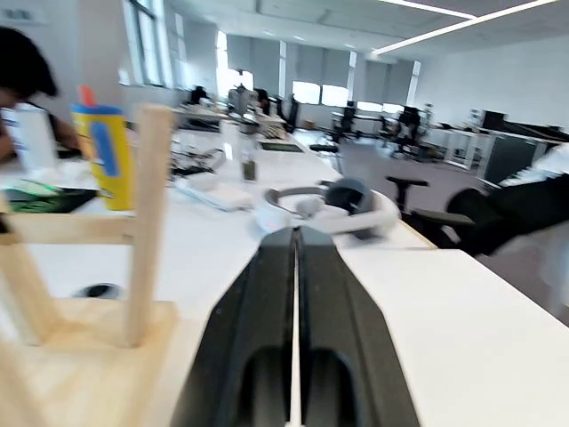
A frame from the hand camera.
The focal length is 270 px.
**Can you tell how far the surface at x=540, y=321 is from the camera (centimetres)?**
37.5 cm

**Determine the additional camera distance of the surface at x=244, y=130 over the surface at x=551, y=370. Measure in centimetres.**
53.1 cm

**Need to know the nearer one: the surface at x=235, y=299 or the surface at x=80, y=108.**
The surface at x=235, y=299

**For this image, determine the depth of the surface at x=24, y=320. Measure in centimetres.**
24.4 cm

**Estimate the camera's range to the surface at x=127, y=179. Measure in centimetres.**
59.0 cm

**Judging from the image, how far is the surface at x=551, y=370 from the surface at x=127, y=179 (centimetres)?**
76.0 cm

